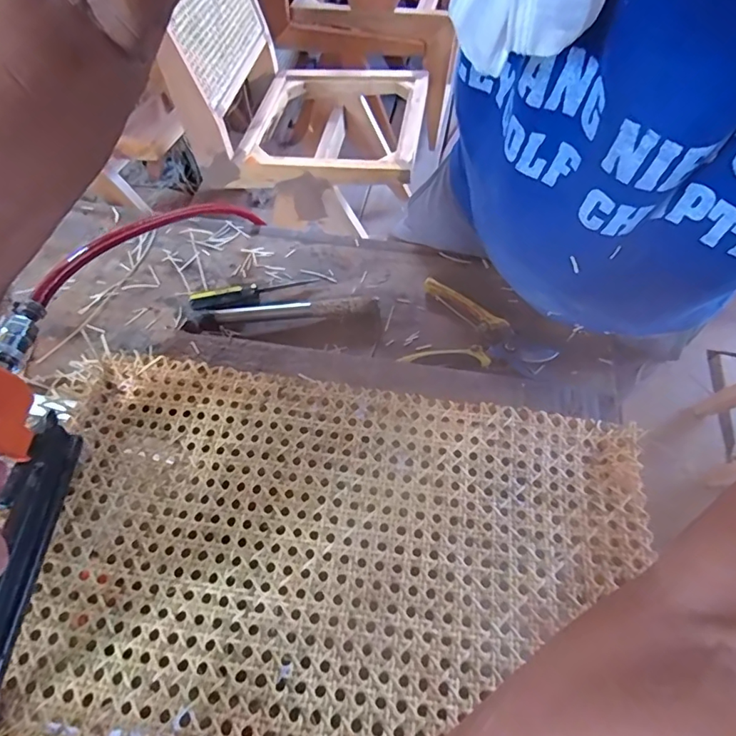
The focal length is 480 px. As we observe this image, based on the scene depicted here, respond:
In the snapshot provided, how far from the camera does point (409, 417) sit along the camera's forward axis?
16.69 inches

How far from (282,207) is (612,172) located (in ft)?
4.339

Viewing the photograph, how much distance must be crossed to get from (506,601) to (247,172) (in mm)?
1261

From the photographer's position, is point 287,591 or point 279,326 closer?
point 287,591

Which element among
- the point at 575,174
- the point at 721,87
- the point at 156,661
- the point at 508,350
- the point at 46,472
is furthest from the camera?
the point at 508,350

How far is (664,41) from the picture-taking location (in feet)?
0.580

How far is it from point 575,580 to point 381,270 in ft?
1.477

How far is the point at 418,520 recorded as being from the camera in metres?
0.382

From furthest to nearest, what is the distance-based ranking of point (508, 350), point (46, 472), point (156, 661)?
point (508, 350)
point (46, 472)
point (156, 661)

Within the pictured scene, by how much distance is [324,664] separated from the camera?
32.5cm

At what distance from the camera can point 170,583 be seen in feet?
1.164

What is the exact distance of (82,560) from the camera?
0.360m

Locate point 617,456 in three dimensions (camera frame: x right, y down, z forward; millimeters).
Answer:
(206, 73, 401)

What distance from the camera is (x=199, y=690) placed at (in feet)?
1.034

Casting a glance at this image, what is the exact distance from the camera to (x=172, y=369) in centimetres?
44.7

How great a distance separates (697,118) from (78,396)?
0.464 m

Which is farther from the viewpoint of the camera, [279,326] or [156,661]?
[279,326]

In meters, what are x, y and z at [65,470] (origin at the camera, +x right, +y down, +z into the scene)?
(-0.234, 0.079, 0.373)

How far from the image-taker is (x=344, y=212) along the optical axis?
1.352m

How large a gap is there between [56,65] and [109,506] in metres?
0.302

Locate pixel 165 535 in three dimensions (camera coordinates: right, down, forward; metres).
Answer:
(-0.157, 0.131, 0.376)

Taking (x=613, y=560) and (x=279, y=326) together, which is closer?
(x=613, y=560)

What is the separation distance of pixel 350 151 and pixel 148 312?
1255mm
